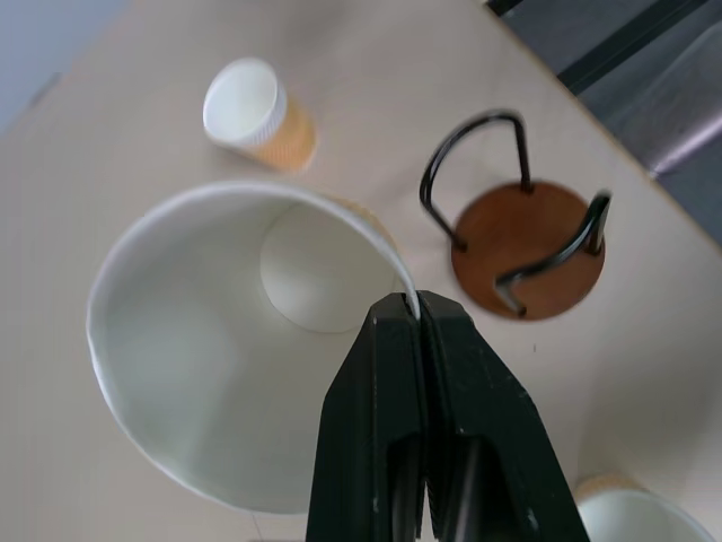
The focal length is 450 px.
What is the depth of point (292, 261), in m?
0.16
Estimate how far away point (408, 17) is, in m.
0.39
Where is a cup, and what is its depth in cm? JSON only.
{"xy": [252, 117], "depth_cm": 33.6}
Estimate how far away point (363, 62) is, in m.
0.40
